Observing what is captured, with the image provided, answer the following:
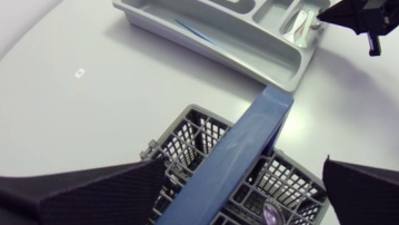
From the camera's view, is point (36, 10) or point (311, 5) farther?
point (36, 10)

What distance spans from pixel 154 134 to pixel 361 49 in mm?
412

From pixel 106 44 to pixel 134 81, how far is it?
0.116 meters

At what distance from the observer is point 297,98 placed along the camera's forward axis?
0.361m

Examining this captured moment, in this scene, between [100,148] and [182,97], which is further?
[182,97]

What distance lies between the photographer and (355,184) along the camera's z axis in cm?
7.1

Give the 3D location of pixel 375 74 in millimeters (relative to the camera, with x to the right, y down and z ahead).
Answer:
(319, -69, 377)

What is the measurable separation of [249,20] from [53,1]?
51.6 cm

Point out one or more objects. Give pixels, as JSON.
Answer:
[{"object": "blue handle", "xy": [230, 160]}]

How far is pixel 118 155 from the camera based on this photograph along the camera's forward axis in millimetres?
336

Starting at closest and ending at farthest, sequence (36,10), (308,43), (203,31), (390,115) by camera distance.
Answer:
(390,115), (308,43), (203,31), (36,10)

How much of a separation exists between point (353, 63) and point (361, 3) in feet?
0.420

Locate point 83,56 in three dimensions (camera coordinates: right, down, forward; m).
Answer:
(-0.222, -0.101, 0.434)

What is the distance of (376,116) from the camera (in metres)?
0.335

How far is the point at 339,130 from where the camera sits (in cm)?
33.0

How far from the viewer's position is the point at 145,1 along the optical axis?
0.475 metres

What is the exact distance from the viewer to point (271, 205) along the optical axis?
0.584ft

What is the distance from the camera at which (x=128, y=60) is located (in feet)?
1.375
